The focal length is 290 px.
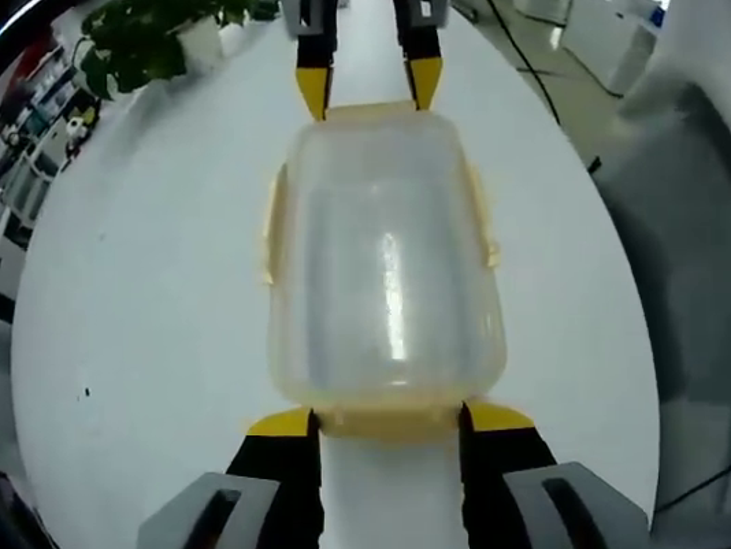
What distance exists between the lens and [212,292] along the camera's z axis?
0.22 meters

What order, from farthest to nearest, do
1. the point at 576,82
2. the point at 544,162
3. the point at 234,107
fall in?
the point at 576,82 → the point at 234,107 → the point at 544,162

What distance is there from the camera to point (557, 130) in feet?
0.80

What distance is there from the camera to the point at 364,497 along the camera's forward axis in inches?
6.05

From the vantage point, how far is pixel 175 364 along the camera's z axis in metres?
0.20

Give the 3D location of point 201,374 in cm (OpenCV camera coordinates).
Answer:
(-13.3, 8.0, 19.7)

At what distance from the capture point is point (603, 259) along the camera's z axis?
0.19 m

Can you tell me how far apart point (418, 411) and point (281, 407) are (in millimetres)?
114

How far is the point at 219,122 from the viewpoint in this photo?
0.31 metres

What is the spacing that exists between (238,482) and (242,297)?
177 mm

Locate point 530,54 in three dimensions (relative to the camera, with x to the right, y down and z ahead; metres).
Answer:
(1.325, -1.847, 1.590)

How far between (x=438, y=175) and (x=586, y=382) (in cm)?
20.1

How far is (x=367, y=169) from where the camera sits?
22.2 cm

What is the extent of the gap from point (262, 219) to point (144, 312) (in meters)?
0.16

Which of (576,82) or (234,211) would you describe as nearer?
(234,211)

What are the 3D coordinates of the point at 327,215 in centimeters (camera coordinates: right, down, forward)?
(-2.9, -4.5, 22.1)

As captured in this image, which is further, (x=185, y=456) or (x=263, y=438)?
(x=185, y=456)

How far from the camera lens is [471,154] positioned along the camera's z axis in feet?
0.79

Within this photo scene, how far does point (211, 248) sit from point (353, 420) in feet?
0.67

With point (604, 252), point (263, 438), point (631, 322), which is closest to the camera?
point (263, 438)

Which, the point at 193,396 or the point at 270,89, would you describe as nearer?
the point at 193,396

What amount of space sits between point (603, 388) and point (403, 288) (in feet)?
0.58

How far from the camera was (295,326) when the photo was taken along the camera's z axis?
19.1 centimetres
